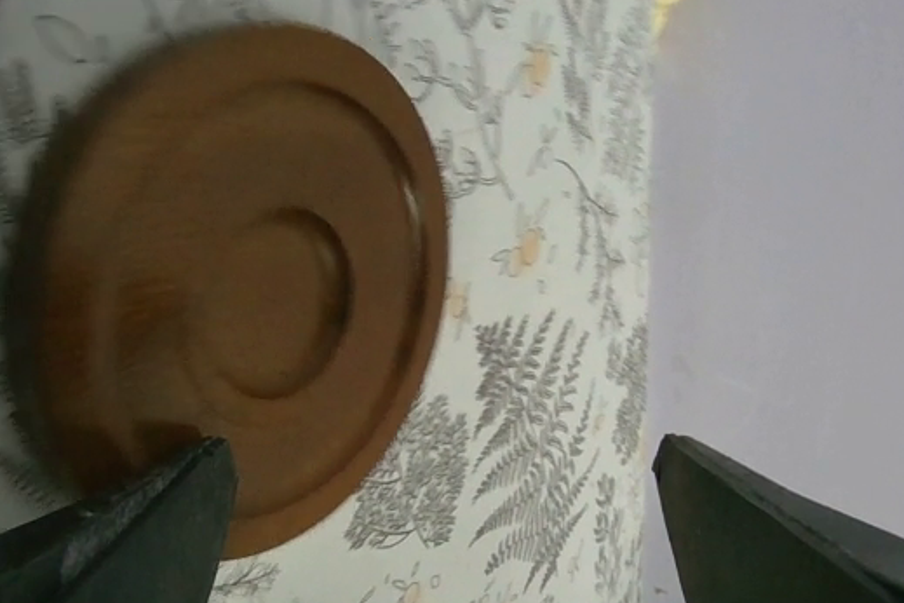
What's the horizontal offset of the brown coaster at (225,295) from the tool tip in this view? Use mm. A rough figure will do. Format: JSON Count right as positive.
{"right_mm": -42}
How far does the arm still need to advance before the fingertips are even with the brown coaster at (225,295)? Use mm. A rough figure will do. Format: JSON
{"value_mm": 20}
